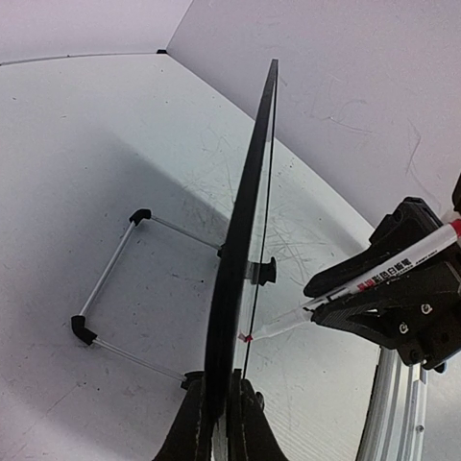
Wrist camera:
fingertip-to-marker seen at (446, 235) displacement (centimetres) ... right by 11.7; up by 1.9; forward by 6.7
